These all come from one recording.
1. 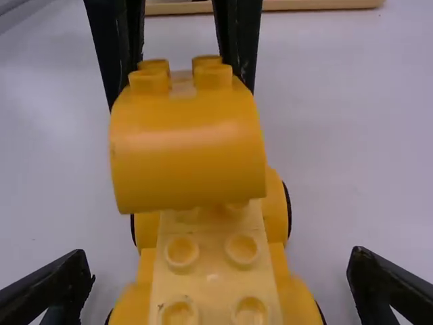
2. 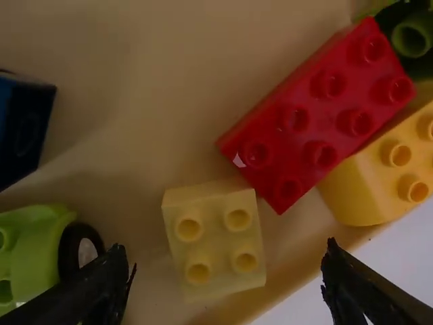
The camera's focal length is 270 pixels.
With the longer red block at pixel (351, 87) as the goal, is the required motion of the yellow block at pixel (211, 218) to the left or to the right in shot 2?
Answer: right
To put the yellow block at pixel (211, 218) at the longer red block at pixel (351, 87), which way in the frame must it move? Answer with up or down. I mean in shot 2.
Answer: up
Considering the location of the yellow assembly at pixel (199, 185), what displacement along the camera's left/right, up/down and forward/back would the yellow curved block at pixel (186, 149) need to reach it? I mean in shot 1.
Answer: right by 0.3 cm / down by 0.8 cm / back by 0.2 cm
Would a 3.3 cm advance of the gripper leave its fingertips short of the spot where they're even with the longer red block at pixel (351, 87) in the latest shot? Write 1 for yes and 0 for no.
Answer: 0
